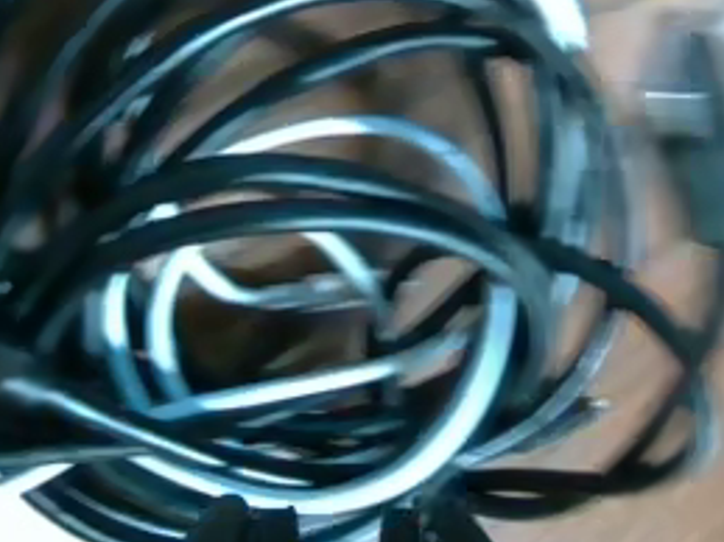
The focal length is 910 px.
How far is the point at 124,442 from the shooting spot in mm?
125

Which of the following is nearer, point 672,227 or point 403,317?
point 403,317

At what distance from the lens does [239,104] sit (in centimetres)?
13.3

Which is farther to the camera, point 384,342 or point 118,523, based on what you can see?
point 384,342

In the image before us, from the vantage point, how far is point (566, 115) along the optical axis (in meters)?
0.146

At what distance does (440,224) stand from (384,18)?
5.4 cm

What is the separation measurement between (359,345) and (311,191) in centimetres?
6.5

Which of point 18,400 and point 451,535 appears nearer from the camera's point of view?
point 451,535

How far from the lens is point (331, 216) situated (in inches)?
4.77

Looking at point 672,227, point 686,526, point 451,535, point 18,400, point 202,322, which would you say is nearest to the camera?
point 451,535

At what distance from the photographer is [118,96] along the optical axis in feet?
0.395

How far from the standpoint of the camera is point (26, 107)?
0.405ft

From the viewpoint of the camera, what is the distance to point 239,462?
140 mm

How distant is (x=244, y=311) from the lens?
0.537 feet

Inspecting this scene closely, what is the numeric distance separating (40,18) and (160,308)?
4.6 centimetres

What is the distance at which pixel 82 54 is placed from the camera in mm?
125

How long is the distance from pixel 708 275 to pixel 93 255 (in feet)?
0.616

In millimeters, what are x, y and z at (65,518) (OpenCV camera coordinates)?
(-44, 36, 134)

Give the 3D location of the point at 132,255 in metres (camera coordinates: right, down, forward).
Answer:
(-0.030, -0.002, 0.116)

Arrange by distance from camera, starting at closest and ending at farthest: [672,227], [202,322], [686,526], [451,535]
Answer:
[451,535] → [202,322] → [672,227] → [686,526]

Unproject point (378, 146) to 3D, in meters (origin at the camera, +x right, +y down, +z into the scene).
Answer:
(0.003, -0.024, 0.172)

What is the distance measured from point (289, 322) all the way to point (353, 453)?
30 millimetres

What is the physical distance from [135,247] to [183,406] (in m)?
0.032
